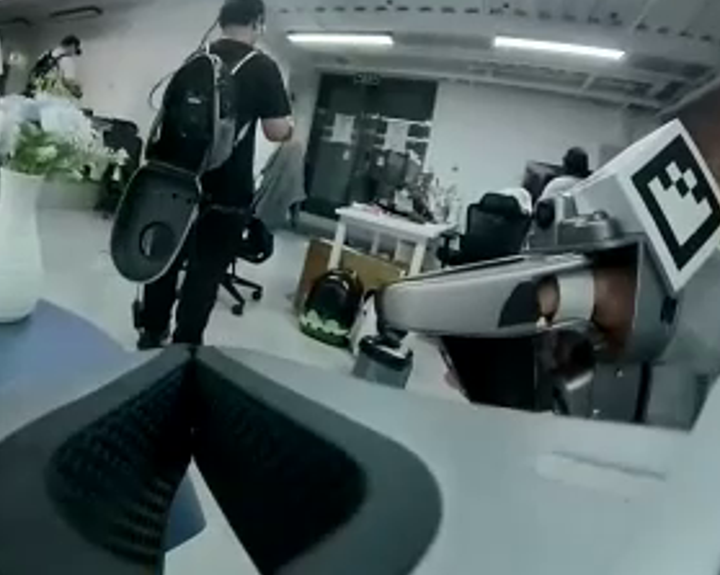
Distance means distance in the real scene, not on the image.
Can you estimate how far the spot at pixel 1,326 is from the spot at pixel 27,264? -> 0.09 m
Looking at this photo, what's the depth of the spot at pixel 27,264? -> 0.36 m
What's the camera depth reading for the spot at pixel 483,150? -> 5.48 m
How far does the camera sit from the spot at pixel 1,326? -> 0.35 m
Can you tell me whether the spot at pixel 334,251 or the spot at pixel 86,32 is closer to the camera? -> The spot at pixel 334,251
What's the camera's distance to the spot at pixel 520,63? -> 4.61 m
